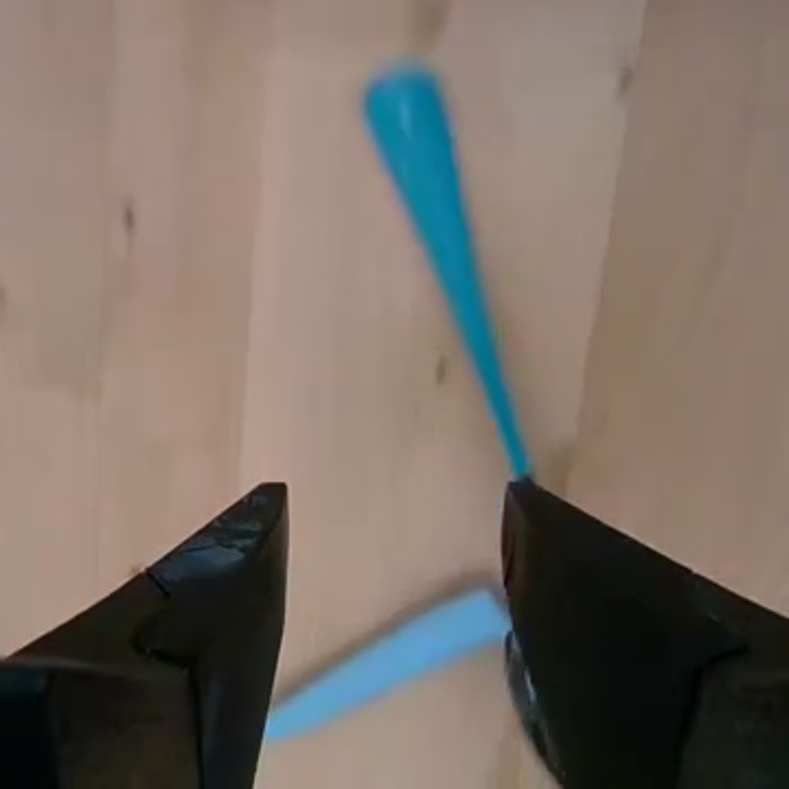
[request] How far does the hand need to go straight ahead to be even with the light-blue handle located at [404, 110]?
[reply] 10.7 centimeters.
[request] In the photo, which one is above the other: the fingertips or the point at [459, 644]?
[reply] The fingertips.
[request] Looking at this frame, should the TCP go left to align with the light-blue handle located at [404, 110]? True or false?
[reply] False.
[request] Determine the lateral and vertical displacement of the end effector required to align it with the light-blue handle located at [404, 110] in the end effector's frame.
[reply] 1.0 centimeters right; 6.4 centimeters up.
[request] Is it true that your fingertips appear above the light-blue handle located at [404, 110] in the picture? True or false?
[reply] False.
